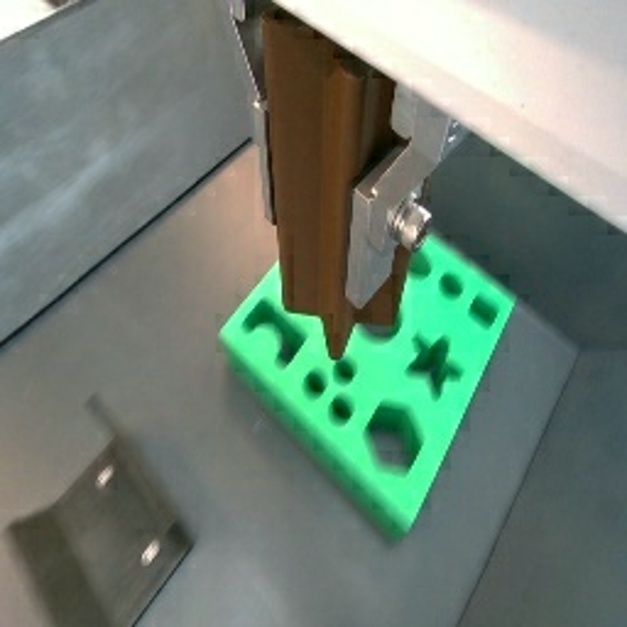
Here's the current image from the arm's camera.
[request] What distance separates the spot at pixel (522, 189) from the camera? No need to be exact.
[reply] 0.43 metres
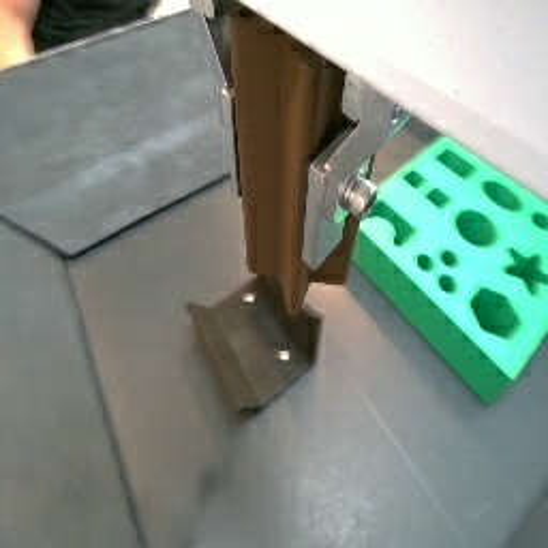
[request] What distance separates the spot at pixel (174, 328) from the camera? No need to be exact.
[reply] 0.42 metres
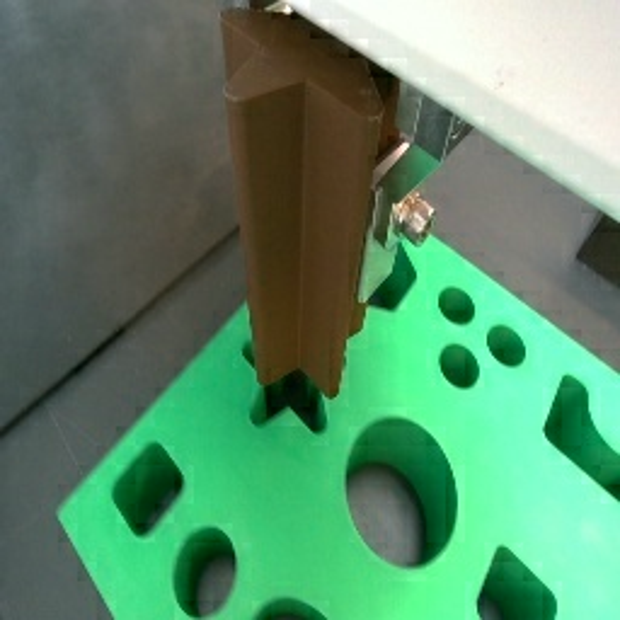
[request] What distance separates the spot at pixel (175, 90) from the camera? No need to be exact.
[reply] 0.28 metres
